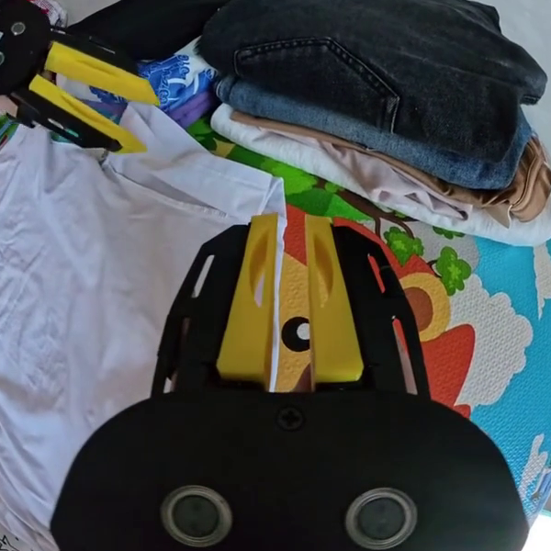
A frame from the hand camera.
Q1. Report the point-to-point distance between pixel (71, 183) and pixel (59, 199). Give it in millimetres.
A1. 32 millimeters.

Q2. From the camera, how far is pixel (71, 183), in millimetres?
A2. 315 millimeters.

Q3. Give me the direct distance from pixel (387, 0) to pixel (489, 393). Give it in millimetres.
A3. 523 millimeters.

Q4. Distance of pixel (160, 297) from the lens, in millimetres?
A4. 262 millimeters.

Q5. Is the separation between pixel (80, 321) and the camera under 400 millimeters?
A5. Yes.

